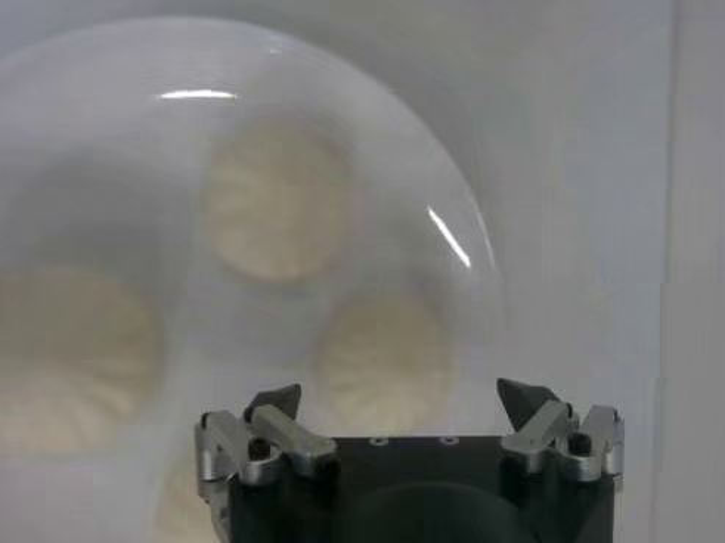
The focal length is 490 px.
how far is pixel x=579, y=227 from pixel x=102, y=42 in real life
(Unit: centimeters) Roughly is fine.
approximately 32 cm
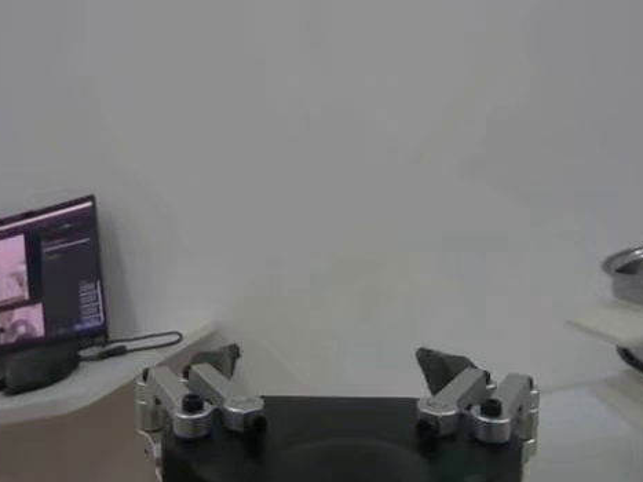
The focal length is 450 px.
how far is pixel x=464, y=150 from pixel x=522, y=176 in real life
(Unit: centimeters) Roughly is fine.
approximately 9 cm
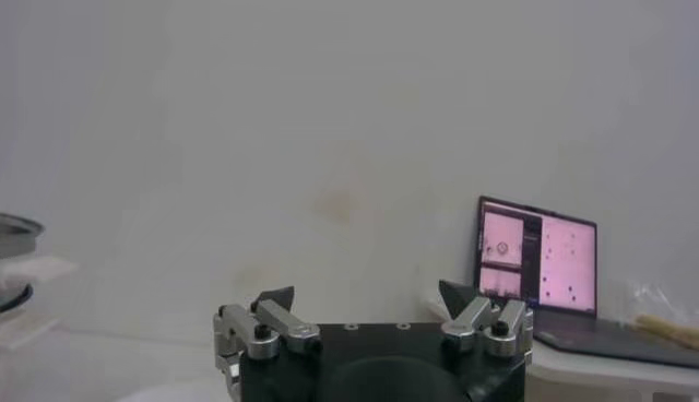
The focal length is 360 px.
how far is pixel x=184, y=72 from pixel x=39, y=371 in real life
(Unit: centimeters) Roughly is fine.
approximately 56 cm
